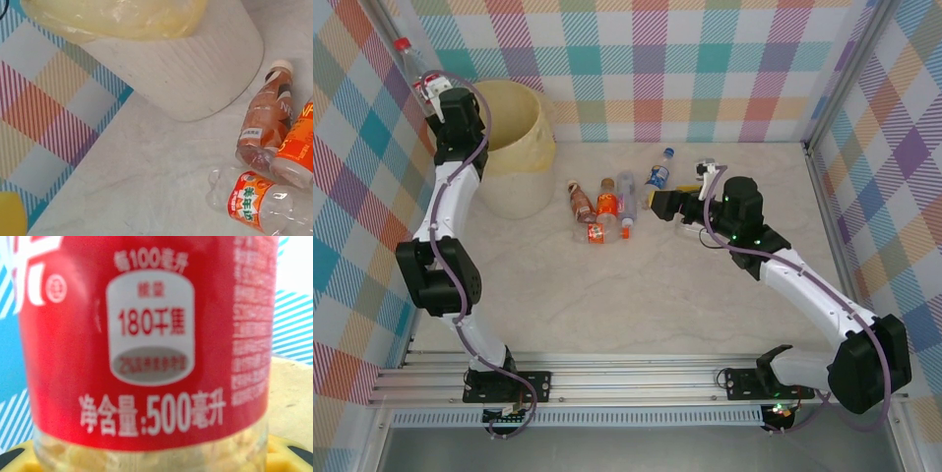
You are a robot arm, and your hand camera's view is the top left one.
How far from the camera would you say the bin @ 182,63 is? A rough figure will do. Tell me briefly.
Around 48 cm.

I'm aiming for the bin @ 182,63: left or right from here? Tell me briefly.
Left.

